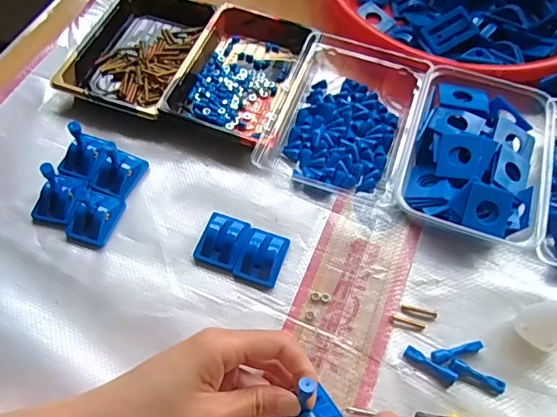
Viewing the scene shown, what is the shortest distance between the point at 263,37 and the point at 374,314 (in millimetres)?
315

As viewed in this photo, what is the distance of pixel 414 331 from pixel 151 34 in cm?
39.2

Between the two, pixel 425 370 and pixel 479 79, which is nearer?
pixel 425 370

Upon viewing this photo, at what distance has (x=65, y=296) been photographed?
1.185 feet

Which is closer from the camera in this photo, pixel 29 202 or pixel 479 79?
pixel 29 202

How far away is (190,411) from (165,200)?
19.4cm

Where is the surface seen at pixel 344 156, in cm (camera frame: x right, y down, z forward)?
(5.8, -4.6, 43.9)

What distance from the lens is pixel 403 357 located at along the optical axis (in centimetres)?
35.3

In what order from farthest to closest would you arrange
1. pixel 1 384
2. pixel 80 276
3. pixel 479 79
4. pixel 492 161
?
pixel 479 79 > pixel 492 161 > pixel 80 276 > pixel 1 384

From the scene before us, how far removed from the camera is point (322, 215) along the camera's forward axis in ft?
1.365

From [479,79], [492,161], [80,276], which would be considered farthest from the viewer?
[479,79]

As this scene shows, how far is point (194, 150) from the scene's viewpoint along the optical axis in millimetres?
439

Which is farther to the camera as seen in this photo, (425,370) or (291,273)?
(291,273)

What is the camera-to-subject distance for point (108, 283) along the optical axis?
0.370 metres

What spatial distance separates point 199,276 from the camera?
379 mm

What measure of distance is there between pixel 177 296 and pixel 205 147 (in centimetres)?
14.3

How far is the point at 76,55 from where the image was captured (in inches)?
18.84

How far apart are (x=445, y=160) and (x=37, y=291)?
34.2cm

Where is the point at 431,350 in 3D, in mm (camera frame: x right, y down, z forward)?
(109, 102, 356)

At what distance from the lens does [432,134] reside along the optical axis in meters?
0.429

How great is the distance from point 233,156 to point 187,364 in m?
0.212

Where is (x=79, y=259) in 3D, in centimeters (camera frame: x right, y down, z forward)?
(-15.8, 4.0, 37.9)

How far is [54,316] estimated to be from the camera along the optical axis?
35.1cm
